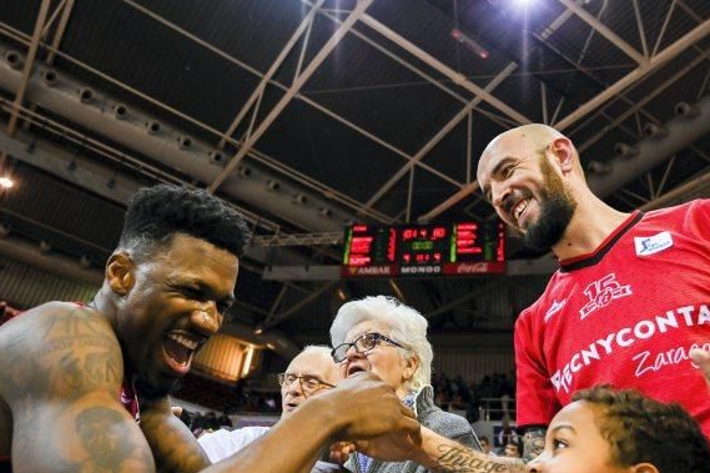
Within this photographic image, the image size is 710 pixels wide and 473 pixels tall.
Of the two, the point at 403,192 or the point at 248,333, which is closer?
the point at 403,192

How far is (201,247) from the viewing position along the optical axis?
5.96 ft

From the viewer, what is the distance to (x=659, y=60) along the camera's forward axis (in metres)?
8.25

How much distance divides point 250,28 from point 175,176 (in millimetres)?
5115

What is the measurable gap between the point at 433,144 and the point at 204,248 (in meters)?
9.92

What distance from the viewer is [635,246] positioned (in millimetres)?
1804

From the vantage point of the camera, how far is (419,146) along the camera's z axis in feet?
38.1

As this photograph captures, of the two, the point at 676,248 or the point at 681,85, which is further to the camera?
the point at 681,85

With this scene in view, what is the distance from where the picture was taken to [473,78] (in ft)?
32.7

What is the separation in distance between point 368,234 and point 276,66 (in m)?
3.64

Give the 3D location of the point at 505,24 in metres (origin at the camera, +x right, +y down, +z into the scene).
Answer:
(2.41, -3.37, 8.65)

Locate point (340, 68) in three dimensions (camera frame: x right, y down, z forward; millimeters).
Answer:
(-255, -3094, 10257)

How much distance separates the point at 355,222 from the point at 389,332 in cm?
1020

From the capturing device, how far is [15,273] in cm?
1801

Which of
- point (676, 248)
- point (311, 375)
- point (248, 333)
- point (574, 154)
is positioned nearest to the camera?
point (676, 248)

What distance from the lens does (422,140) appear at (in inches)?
452

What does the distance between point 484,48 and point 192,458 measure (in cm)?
859

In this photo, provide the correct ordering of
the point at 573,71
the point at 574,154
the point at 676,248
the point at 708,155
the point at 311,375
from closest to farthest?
the point at 676,248 → the point at 574,154 → the point at 311,375 → the point at 573,71 → the point at 708,155

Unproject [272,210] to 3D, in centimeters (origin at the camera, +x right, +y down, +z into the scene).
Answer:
(-183, -60, 1279)

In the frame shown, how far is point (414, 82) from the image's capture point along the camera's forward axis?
33.7ft

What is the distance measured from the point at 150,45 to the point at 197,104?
1414 millimetres

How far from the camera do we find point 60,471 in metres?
1.20

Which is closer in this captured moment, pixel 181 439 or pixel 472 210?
pixel 181 439
